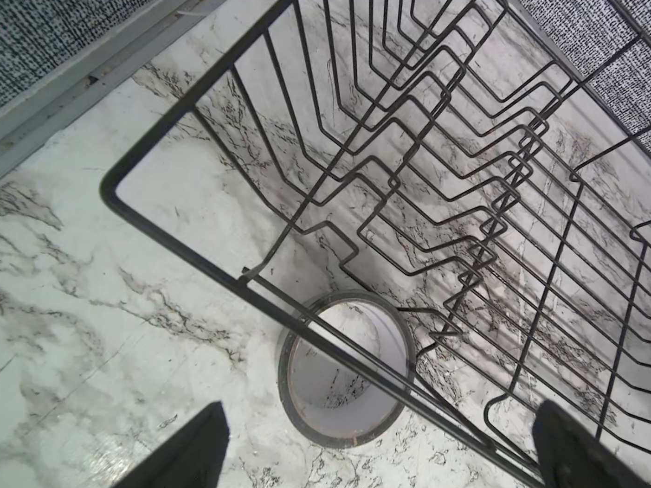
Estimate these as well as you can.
- Check: point (500,359) nearer than 500 mm to camera? Format: JSON
- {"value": true}
- Depth estimate for point (267,364), please. (in millimetres) No need to be exact. Format: JSON
- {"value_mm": 239}
- Looking at this photo, what's the depth of point (583,108)? (in millimetres) No need to be exact. Format: JSON
- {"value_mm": 347}
- Point (427,45) closer than point (264,442)? Format: JSON
- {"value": false}
- From where this photo was taken, how far away is point (249,442)? (in millimetres) No need to be exact. Format: JSON
- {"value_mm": 230}
- distance camera point (580,337)
(in millimetres) No need to be exact. Format: JSON
- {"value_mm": 295}
